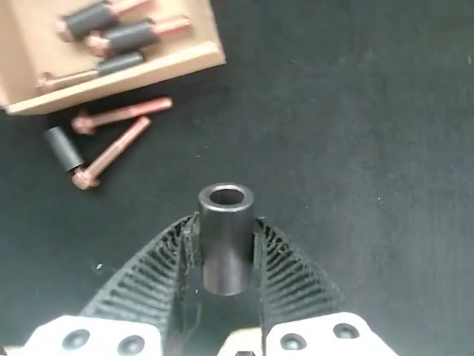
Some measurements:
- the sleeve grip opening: 2 cm
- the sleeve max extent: 4 cm
